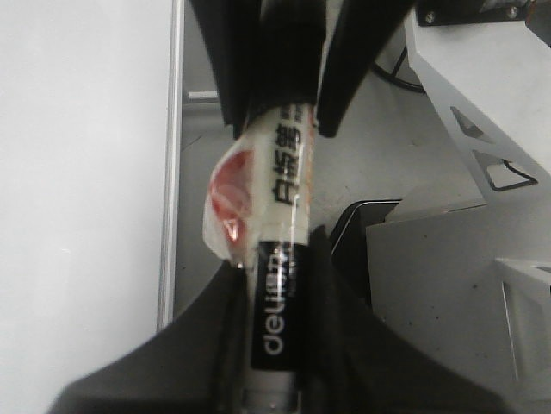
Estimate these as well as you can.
**Tell me: point (6, 55) or point (424, 51), which is nearer the camera?
a: point (424, 51)
b: point (6, 55)**
b

**Can you tell how much farther the camera is from point (405, 116) than from point (397, 352)?
a: 0.304 metres
b: 0.166 metres
c: 0.554 metres
d: 1.011 metres**
d

**Where along the depth axis is point (75, 136), counting from the camera?
a: 0.184 metres
b: 0.335 metres**
b

